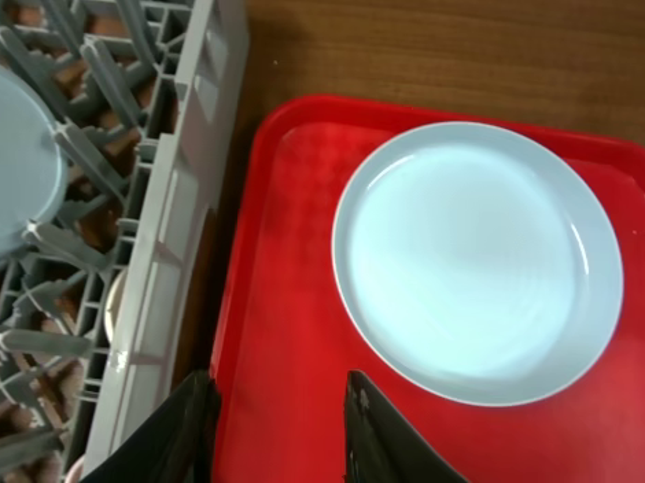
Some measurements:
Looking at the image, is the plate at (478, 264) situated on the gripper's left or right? Right for the plate at (478, 264).
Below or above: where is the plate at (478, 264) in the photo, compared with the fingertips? The plate at (478, 264) appears above the fingertips in the photo.
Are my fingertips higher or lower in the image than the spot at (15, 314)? In the image, the fingertips appear lower than the spot at (15, 314).
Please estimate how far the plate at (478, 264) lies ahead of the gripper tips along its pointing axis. About 19 cm.
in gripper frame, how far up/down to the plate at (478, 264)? The gripper should go 8 cm down.
